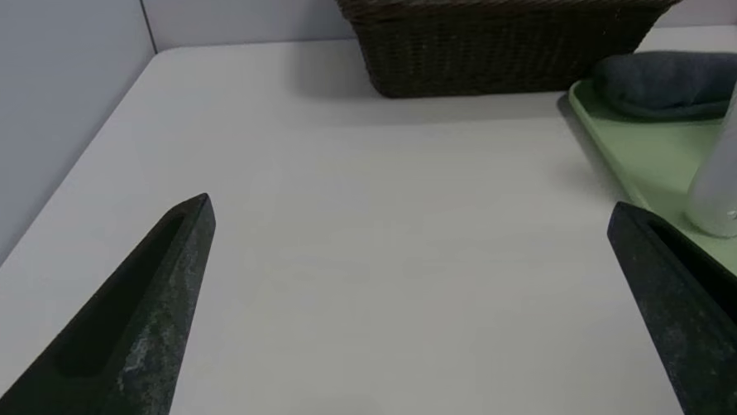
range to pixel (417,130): 46.6 cm.
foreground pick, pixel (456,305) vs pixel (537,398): Pixel (537,398).
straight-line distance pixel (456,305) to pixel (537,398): 7.0 cm.
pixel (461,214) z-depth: 37.1 cm.
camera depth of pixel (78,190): 41.3 cm.
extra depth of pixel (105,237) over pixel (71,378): 29.5 cm.
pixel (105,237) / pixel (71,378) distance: 32.7 cm.
